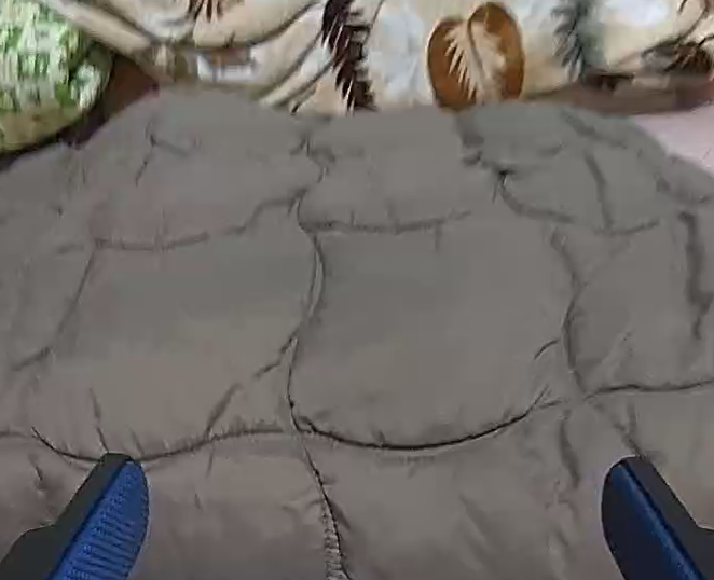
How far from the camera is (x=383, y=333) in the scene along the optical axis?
0.226 meters

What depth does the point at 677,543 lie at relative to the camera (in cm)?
8.3

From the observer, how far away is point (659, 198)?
0.981 ft

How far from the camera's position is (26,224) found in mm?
345

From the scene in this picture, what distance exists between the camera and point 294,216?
28.3 centimetres

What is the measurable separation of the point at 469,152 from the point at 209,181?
0.443ft

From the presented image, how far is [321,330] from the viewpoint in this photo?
229mm

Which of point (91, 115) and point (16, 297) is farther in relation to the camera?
point (91, 115)

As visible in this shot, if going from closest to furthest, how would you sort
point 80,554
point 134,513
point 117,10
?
point 80,554
point 134,513
point 117,10

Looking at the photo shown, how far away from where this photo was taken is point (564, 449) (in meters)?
0.197

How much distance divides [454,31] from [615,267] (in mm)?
516

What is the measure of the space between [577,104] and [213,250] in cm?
56.7

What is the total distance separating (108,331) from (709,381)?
21.5 cm

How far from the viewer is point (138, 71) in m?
0.760

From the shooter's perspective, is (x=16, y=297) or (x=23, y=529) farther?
(x=16, y=297)

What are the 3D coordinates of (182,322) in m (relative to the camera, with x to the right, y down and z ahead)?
(-0.063, 0.012, 0.235)

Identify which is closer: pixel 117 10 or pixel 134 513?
pixel 134 513

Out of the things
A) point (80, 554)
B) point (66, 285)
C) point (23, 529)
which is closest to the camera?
point (80, 554)

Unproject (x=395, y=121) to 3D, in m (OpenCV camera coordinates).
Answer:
(0.024, -0.107, 0.413)

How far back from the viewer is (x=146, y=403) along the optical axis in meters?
0.213

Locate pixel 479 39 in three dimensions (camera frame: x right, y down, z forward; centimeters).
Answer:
(13.3, -27.3, 68.0)

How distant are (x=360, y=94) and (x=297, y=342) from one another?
55.5 cm

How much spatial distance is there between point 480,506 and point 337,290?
9.4cm
